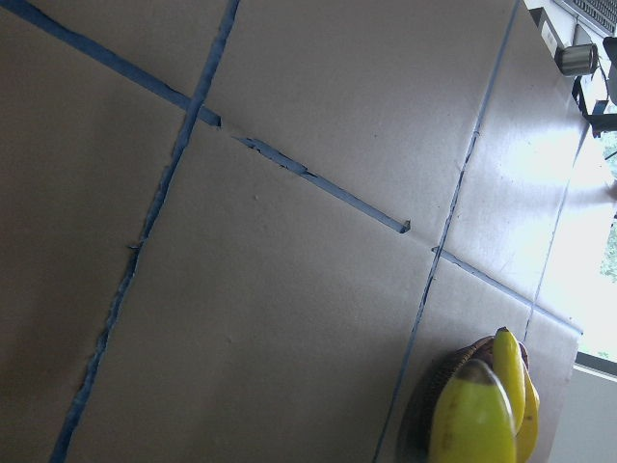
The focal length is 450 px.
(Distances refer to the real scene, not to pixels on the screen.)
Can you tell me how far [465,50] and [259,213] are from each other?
37.6 centimetres

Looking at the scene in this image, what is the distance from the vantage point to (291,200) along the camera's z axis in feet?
1.357

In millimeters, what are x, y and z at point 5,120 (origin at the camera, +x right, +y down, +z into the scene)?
(-174, -65, 256)

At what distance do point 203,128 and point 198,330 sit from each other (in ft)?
0.528

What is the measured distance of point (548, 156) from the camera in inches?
32.31

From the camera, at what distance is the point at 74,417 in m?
0.308

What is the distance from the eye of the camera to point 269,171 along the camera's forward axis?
1.283 feet

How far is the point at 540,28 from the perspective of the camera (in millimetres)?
801

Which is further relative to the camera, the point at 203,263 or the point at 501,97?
the point at 501,97

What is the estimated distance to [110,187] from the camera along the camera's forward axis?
11.88 inches

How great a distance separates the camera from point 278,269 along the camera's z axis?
0.415 metres

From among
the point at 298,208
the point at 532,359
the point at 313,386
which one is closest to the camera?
the point at 298,208

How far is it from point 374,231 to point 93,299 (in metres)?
0.301

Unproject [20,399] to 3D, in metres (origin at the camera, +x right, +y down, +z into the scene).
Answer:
(-0.183, 0.105, 0.283)

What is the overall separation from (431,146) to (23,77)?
1.426 ft

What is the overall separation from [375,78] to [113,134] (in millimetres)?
279

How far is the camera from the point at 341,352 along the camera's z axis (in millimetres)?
496

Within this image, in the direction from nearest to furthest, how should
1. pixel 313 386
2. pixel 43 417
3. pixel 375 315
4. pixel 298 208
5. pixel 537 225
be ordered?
pixel 43 417 < pixel 298 208 < pixel 313 386 < pixel 375 315 < pixel 537 225

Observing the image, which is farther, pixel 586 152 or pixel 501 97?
pixel 586 152

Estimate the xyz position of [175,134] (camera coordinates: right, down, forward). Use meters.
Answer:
(-0.097, -0.073, 0.328)

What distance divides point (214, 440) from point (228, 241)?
0.177 meters

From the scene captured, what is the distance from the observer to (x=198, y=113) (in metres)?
0.337

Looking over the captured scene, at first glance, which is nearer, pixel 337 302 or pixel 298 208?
pixel 298 208
